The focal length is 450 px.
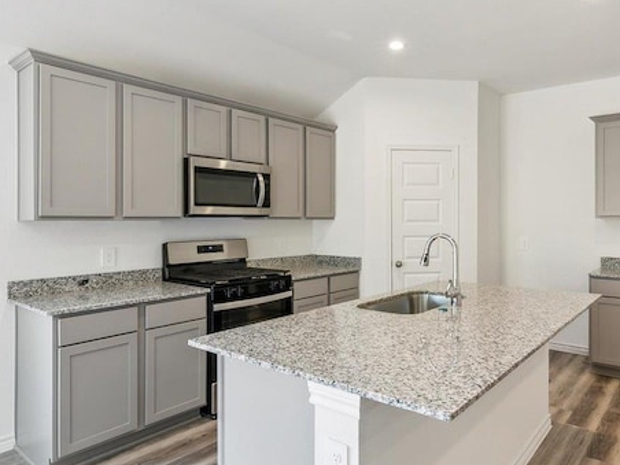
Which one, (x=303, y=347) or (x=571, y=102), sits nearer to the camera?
(x=303, y=347)

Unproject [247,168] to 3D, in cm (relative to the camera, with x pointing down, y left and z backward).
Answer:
(-52, 48, -369)

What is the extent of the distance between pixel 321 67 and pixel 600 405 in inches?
134

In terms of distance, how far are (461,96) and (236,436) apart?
358cm

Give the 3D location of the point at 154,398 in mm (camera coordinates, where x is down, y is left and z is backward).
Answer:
(992, 917, -2879)

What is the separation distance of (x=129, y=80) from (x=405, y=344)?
2431 millimetres

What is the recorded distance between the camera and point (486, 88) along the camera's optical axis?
4294 mm

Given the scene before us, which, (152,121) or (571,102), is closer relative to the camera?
(152,121)

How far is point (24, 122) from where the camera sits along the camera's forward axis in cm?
275

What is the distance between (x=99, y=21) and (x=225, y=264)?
193 cm

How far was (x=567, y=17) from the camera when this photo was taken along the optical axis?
2.80 m

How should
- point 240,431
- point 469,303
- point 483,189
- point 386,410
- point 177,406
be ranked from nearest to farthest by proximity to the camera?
point 386,410 → point 240,431 → point 469,303 → point 177,406 → point 483,189

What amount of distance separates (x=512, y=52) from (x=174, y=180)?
2760 mm

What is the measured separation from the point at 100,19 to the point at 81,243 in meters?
1.38

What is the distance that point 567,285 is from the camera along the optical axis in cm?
423

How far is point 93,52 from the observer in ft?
9.83

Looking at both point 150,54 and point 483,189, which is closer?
point 150,54

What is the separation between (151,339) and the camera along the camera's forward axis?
2.84m

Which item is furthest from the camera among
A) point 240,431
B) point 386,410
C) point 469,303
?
point 469,303

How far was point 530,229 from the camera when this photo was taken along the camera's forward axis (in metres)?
4.47

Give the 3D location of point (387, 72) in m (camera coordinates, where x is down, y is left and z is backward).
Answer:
(-1.45, -0.71, -4.03)

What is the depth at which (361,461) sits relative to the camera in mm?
1295

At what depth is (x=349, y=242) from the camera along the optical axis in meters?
4.37
